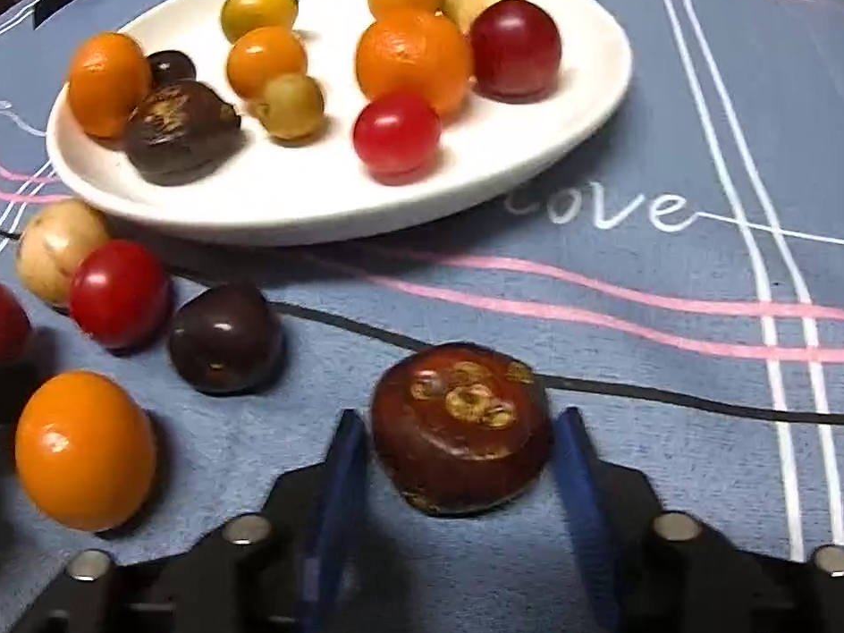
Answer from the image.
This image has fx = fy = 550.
With the white plate at 274,195 as the destination, does the brown fruit at 458,413 travel closer to the camera or farther from the camera?
Answer: farther
To get to the brown fruit at 458,413 in this view, which way must the white plate at 274,195 slide, left or right?
Answer: right
Is the brown fruit at 458,413 too wide for fingers limited to a 2.7cm opening?
Answer: yes
Does the brown fruit at 458,413 need to move down or up in the image so that it reaches the white plate at 274,195?
Answer: up
